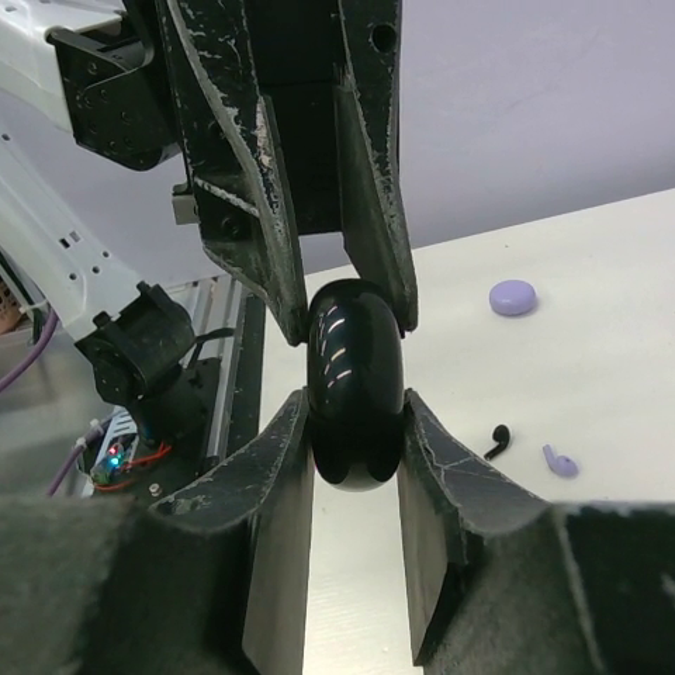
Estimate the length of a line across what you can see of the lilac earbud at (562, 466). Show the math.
Real size ≈ 3.0 cm
Edges: (543, 453), (577, 476)
Size in the image = √((577 - 543)² + (476 - 453)²) = 41 px
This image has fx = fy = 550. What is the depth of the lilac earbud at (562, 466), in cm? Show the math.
Distance from the camera = focal length × real size / size in the image = 550 × 3.0 / 41 = 40.2 cm
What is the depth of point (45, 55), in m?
0.269
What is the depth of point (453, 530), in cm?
6.1
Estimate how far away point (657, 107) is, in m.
0.721
